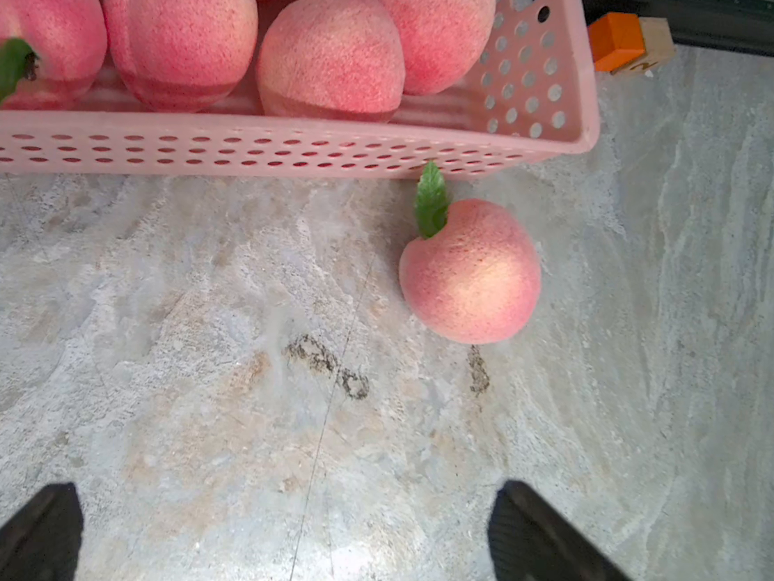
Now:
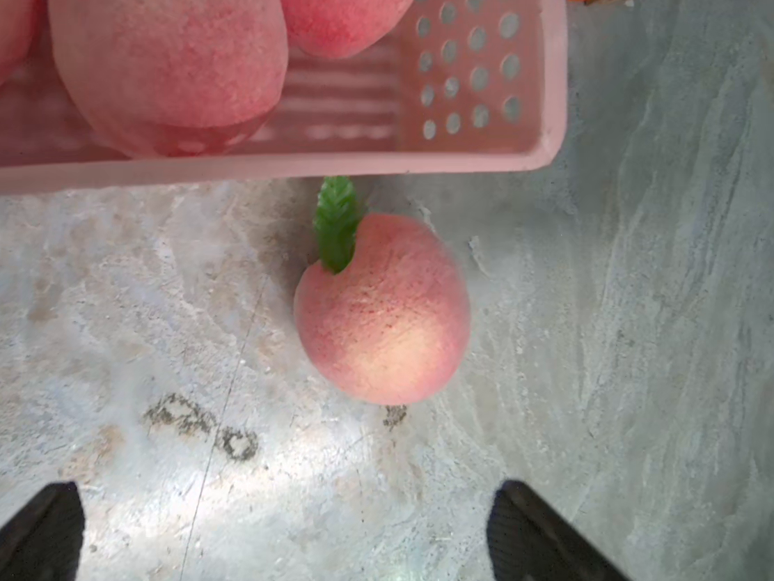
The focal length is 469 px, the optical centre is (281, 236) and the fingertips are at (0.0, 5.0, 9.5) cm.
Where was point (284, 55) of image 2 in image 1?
[403, 75]
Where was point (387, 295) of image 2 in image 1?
[477, 239]
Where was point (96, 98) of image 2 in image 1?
[296, 97]
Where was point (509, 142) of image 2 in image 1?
[559, 137]
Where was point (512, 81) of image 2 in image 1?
[557, 102]
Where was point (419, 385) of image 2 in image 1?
[505, 312]
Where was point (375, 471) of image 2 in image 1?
[465, 431]
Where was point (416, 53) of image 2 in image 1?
[482, 98]
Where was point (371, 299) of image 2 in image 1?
[465, 243]
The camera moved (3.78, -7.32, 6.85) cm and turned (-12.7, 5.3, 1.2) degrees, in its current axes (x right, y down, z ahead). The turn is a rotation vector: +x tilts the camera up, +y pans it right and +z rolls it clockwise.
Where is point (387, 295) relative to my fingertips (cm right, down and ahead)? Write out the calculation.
In image 1: (477, 239)
Lens distortion: small
With the camera's turn undone = (477, 239) rotated by (12.7, -5.3, -1.2) degrees = (431, 131)
Shift in y = 131 - 295 = -164 px
Pixels from centre = 131 - 236 = -105 px
Depth = (focal length · move down - pixels from centre · move ahead) / shift = (469 · (-7.32) - (-105) · 6.85) / (-164) = (-3433.08 - (-719.25)) / (-164) = -2713.83 / (-164) = 16.5 cm
Right of the camera ≈ 3.7 cm
Down from the camera ≈ 1.9 cm
Offset = (right, down, depth) - fingertips = (3.7, 1.9, 16.5) - (0.0, 5.0, 9.5) = (3.7, -3.1, 7.0) cm
Between the fingers? no
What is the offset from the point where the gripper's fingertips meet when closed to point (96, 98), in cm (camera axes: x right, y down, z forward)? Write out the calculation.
In image 1: (296, 97)
Lens distortion: small
With the camera's turn undone = (296, 97) rotated by (12.7, -5.3, -1.2) degrees = (247, -26)
Shift in x = 247 - 96 = 151 px
Pixels from centre = 247 - 281 = -34 px
Depth = (focal length · move right - pixels from centre · move ahead) / shift = (469 · 3.78 - (-34) · 6.85) / 151 = (1772.82 - (-232.9)) / 151 = 2005.72 / 151 = 13.3 cm
Right of the camera ≈ -5.2 cm
Down from the camera ≈ -3.6 cm
Offset = (right, down, depth) - fingertips = (-5.2, -3.6, 13.3) - (0.0, 5.0, 9.5) = (-5.2, -8.6, 3.8) cm
Between the fingers? no
